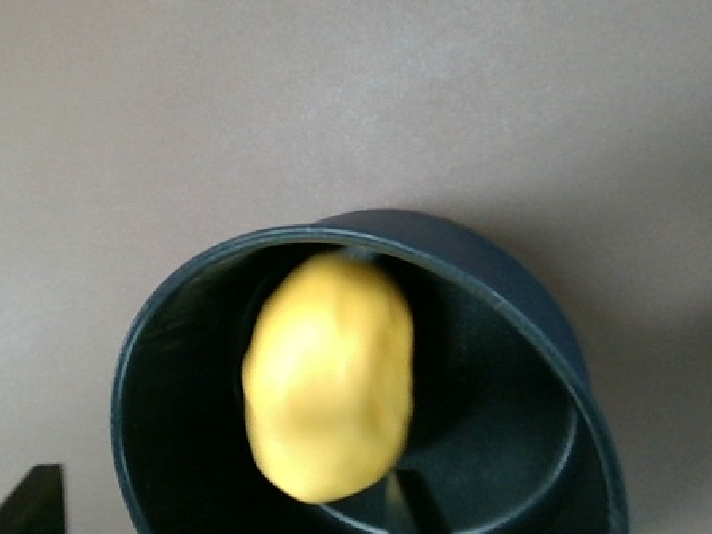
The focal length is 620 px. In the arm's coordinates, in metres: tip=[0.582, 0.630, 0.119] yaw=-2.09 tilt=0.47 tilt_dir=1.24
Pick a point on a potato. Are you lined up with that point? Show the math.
Potato: at (329, 375)
Spot straight below the gripper: (294, 423)
Error right in the picture ≈ 0.010 m
Error up in the picture ≈ 0.017 m
Picture right, in the arm's axes = (cos(yaw), sin(yaw)) = (cos(-2.09), sin(-2.09)) = (-0.496, -0.868)
Picture up, in the arm's axes = (-sin(yaw), cos(yaw)) = (0.868, -0.496)
Move = error right · picture right + error up · picture up = 0.010 · (-0.496, -0.868) + 0.017 · (0.868, -0.496) = (0.010, -0.017) m
Target = tip + move = (0.582, 0.630) + (0.010, -0.017) = (0.592, 0.613) m
Length of the move = √(0.010² + (-0.017)²) = 0.01972 m
Lined up (within 0.02 m)? 0.01972 < 0.02, so yes
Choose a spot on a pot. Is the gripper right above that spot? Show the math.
Pot: at (159, 404)
Spot straight below the gripper: (294, 423)
Error right in the picture ≈ -0.065 m
Error up in the picture ≈ -0.012 m (as if seen from straight overhead; perspective puts the point's pixel above the landing spot)
Picture right, in the arm's axes = (cos(yaw), sin(yaw)) = (cos(-2.09), sin(-2.09)) = (-0.496, -0.868)
Picture up, in the arm's axes = (-sin(yaw), cos(yaw)) = (0.868, -0.496)
Move = error right · picture right + error up · picture up = -0.065 · (-0.496, -0.868) + (-0.012) · (0.868, -0.496) = (0.022, 0.062) m
Target = tip + move = (0.582, 0.630) + (0.022, 0.062) = (0.604, 0.692) m
Length of the move = √(0.022² + 0.062²) = 0.066 m
Lined up (within 0.02 m)? 0.066 ≥ 0.02, so no
